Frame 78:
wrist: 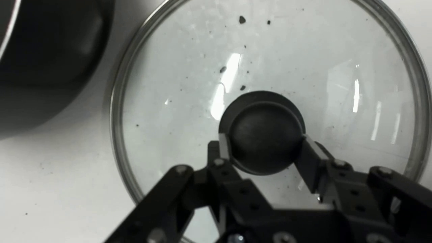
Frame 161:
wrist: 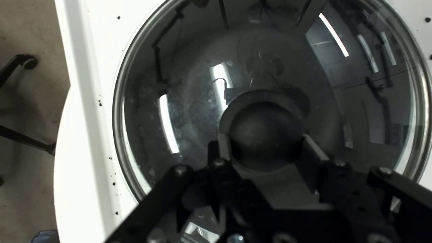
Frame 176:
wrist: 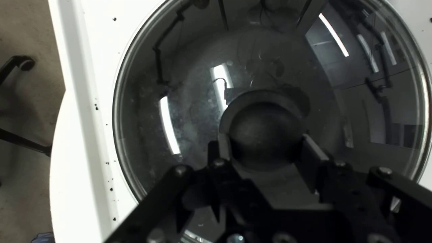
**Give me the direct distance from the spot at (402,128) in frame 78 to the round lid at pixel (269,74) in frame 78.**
114 mm

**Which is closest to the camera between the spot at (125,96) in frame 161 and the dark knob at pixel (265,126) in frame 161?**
The dark knob at pixel (265,126) in frame 161

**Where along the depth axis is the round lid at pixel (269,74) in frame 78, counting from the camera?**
205 mm

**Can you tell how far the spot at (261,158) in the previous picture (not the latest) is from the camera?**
160 mm

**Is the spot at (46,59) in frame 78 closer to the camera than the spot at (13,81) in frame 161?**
Yes

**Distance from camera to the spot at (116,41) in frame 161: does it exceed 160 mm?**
Yes

